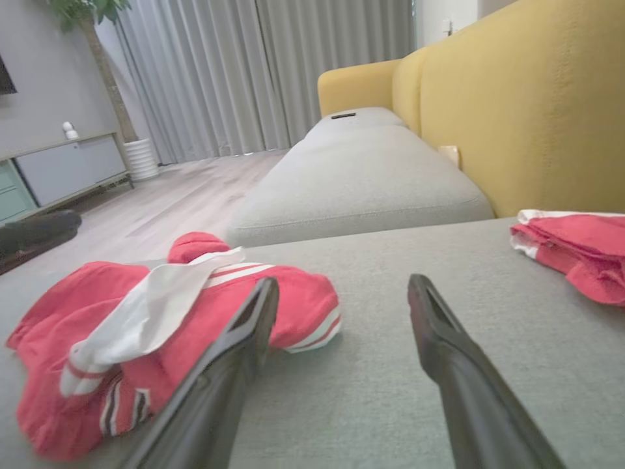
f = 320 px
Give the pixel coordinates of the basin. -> No basin in view, so I can't say.
